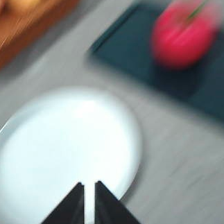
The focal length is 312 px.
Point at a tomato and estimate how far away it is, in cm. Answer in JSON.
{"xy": [182, 31], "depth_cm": 40.4}
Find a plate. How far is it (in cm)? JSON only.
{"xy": [62, 152], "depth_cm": 39.8}
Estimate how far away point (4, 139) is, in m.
0.41
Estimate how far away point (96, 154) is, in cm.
39.0
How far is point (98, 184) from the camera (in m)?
0.12
